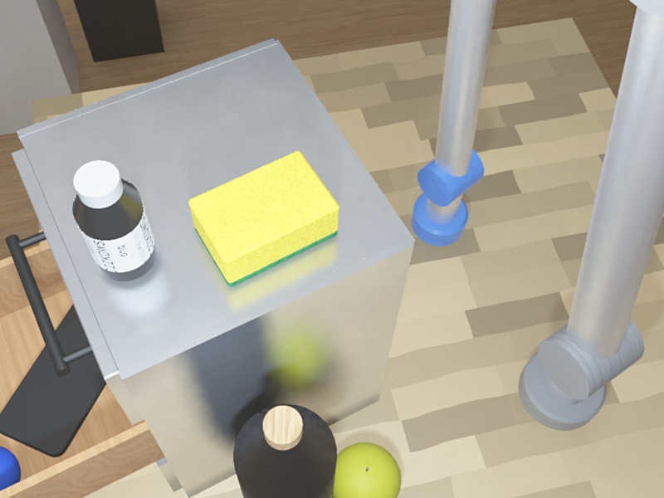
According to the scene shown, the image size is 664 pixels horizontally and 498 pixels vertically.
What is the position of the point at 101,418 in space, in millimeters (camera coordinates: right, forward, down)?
(-230, 781, 169)

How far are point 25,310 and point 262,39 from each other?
1637mm

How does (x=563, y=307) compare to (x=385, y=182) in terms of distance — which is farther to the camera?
(x=385, y=182)

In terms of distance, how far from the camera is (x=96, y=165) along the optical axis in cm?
52.9

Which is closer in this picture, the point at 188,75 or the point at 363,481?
the point at 188,75

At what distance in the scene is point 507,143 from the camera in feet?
3.723

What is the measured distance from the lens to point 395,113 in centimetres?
115.8

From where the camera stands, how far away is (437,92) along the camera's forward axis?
118.1cm

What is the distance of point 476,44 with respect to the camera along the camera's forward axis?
76.8 cm

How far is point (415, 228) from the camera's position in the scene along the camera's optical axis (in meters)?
1.039

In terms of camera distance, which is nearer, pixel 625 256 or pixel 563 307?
pixel 625 256

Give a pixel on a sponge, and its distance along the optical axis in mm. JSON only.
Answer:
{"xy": [265, 217], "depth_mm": 582}

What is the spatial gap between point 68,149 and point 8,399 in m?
0.287

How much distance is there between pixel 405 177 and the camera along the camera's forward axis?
1099mm

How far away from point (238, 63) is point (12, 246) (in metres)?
0.257

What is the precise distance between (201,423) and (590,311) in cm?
37.9

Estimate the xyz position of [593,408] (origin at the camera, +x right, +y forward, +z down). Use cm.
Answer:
(30.0, 89.7, 18.3)

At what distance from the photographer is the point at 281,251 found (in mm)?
594
